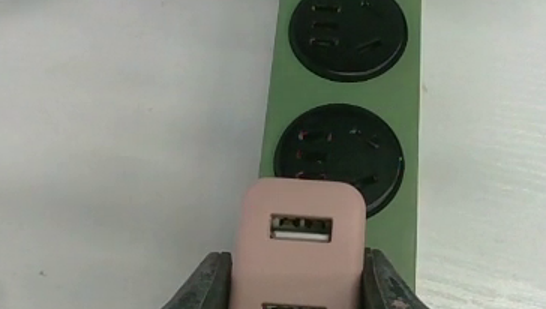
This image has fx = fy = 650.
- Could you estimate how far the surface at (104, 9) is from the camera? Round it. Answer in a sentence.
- From where the picture was taken, the surface at (104, 9) is about 0.26 m away.
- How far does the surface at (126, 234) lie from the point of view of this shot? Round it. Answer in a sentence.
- The estimated depth of the surface at (126, 234) from the camera is 0.22 m.
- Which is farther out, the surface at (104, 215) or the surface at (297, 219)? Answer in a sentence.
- Between the surface at (297, 219) and the surface at (104, 215), the one that lies farther from the camera is the surface at (104, 215).
